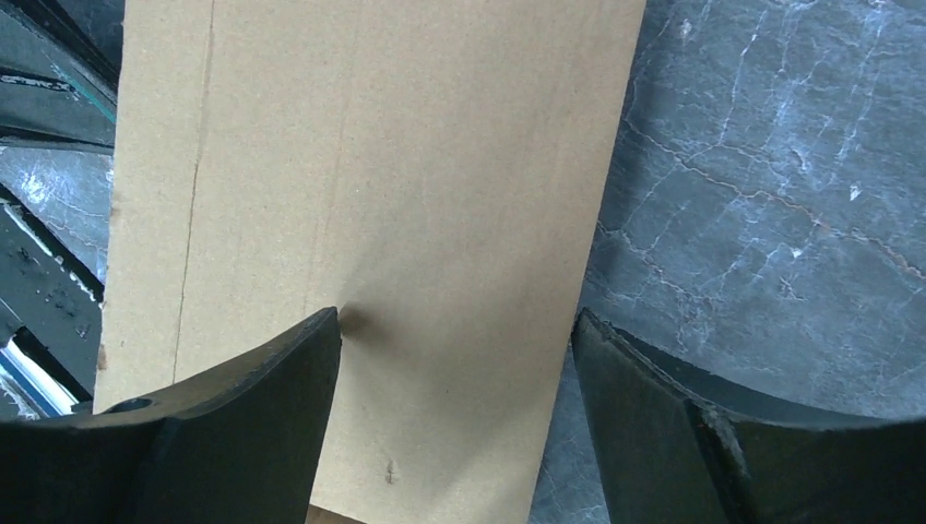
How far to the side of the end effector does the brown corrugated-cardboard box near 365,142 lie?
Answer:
left 28 millimeters
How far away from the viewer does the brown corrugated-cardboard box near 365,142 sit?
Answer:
146 millimeters
